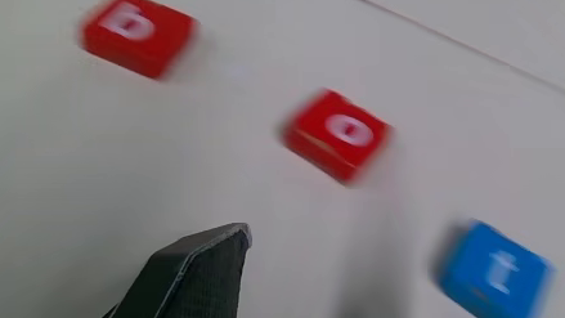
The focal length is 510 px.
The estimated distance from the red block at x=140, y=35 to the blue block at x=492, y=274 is 0.15 meters.
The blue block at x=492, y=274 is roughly 0.03 meters across.
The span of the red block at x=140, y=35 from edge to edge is 0.03 meters.
